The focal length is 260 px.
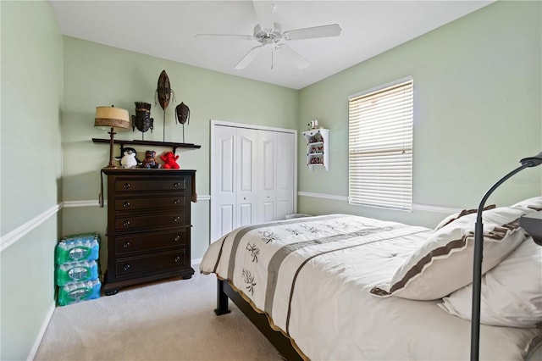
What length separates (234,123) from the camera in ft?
12.6

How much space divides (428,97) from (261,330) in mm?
2688

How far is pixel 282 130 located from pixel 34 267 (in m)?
3.44

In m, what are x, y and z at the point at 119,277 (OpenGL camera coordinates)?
(-1.56, -1.00, -2.67)

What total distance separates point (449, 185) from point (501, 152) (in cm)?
49

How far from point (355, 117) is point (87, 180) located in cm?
336

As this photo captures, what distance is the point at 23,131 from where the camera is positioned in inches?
60.7

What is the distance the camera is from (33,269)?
5.75 ft

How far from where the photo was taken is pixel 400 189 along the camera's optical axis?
9.66 feet

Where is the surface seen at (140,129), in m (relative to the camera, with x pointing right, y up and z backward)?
(-1.54, 0.60, -3.04)

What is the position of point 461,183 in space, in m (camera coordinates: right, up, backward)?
(1.79, -0.03, -2.42)

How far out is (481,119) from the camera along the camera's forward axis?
2285 millimetres

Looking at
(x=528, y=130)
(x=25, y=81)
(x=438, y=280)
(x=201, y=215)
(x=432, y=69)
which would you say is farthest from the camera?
(x=201, y=215)

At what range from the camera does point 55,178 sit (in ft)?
7.96

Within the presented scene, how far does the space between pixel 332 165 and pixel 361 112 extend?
86 centimetres

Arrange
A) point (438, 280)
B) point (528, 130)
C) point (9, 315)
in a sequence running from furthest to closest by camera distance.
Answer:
point (528, 130) > point (9, 315) > point (438, 280)

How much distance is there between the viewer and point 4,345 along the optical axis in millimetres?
1262

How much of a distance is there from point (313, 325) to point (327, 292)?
0.17 meters

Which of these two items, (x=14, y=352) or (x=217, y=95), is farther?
(x=217, y=95)

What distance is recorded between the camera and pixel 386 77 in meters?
3.07

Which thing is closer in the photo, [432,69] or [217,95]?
[432,69]

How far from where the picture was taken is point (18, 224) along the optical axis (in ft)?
4.72
